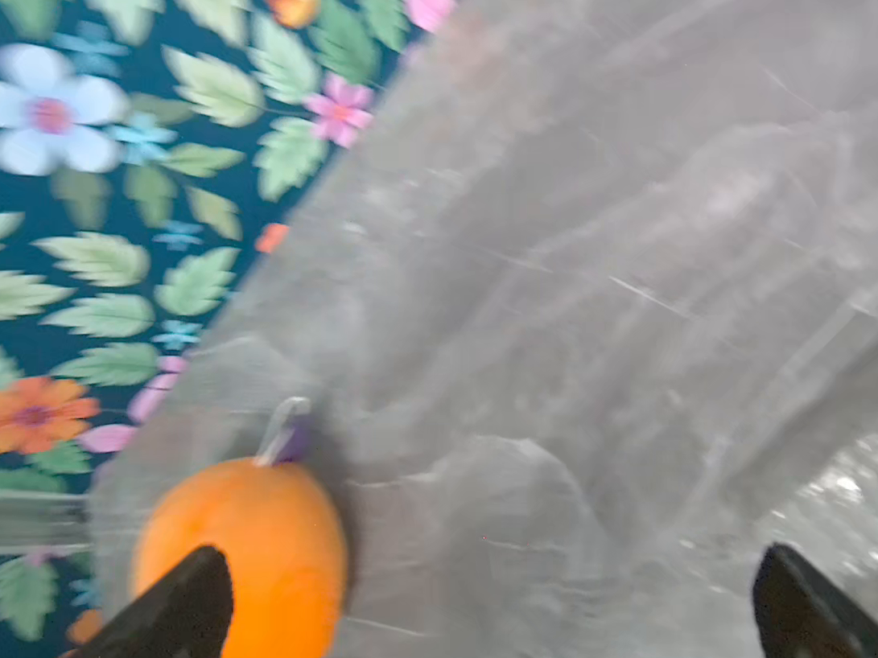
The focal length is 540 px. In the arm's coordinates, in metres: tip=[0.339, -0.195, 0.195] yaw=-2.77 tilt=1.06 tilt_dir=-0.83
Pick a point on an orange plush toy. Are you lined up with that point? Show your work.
Orange plush toy: pixel (256, 510)
Where the gripper would land, going straight down: (728, 570)
Gap right in the picture ≈ -0.228 m
Gap up in the picture ≈ 0.028 m
Picture right, in the arm's axes = (cos(yaw), sin(yaw)) = (cos(-2.77), sin(-2.77)) = (-0.932, -0.363)
Picture up, in the arm's axes = (-sin(yaw), cos(yaw)) = (0.363, -0.932)
Move = gap right * picture right + gap up * picture up = -0.228 * (-0.932, -0.363) + 0.028 * (0.363, -0.932) = (0.223, 0.057) m
New position = tip + move = (0.339, -0.195) + (0.223, 0.057) = (0.562, -0.138) m
Length of the move = sqrt(0.223^2 + 0.057^2) = 0.230 m
Lined up (within 0.02 m)? 0.230 >= 0.02, so no
